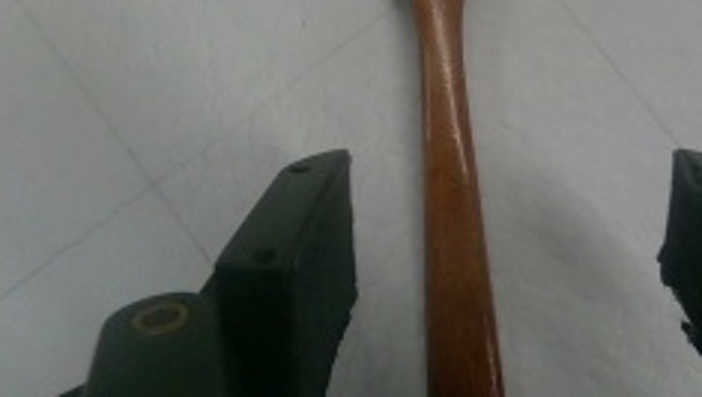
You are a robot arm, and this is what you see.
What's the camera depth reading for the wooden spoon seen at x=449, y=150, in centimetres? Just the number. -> 13
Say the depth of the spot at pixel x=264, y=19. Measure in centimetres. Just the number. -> 14
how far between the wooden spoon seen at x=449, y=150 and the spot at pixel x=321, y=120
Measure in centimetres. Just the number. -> 3
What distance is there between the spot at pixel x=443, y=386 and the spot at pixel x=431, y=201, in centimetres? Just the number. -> 4
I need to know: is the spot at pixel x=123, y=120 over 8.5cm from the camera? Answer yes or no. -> Yes.
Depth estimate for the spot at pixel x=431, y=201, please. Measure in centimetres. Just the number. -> 13
